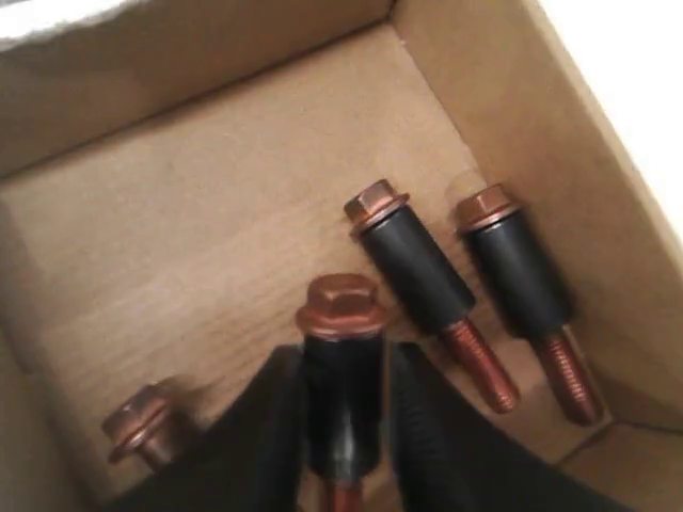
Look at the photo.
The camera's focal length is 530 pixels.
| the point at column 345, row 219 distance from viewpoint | 6 inches |
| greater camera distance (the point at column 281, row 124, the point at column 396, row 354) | the point at column 281, row 124 |
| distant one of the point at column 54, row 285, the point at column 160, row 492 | the point at column 54, row 285 |
